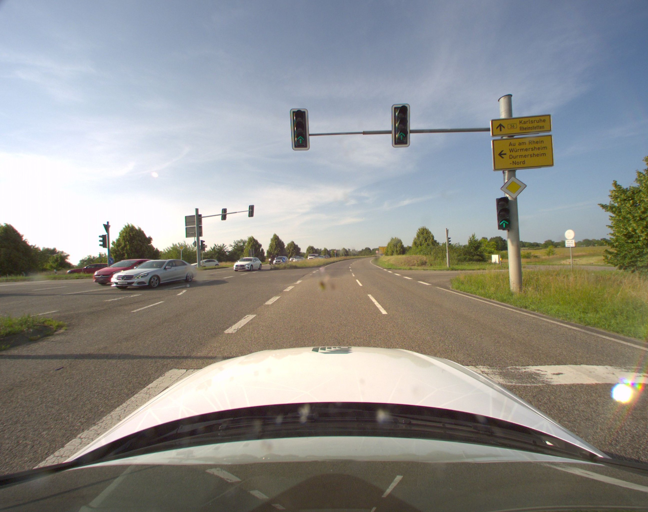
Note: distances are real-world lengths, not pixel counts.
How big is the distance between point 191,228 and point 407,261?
27.4 meters

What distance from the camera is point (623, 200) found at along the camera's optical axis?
461 inches

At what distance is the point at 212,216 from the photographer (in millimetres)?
28846

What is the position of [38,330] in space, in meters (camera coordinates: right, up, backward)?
(-5.70, -1.47, -4.76)

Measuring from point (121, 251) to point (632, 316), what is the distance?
50066 millimetres

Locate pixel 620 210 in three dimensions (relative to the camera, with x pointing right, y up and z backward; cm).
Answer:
(1427, 213, -1186)

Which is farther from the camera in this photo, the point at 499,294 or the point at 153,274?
the point at 153,274

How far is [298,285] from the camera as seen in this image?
1268 cm

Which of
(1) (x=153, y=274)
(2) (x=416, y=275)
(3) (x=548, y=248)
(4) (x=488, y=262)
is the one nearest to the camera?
(1) (x=153, y=274)

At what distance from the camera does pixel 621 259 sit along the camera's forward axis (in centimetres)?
1197

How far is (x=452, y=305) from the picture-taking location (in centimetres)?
736

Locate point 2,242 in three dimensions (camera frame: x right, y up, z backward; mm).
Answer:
(-44672, 1583, -33216)

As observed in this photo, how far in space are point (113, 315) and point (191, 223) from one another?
26.4 metres

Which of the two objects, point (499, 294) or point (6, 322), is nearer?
point (6, 322)

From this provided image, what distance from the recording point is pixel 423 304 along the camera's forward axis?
24.9ft

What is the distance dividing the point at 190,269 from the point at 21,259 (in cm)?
3946

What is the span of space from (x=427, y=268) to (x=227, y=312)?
23872mm

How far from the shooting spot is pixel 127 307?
743 cm

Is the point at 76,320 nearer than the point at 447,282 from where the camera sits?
Yes

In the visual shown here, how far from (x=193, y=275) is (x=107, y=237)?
1211 cm

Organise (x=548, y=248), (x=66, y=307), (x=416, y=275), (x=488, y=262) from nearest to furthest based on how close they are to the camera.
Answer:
(x=66, y=307), (x=416, y=275), (x=488, y=262), (x=548, y=248)

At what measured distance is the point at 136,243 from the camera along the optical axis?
38219 millimetres

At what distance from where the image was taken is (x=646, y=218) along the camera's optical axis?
34.8 ft
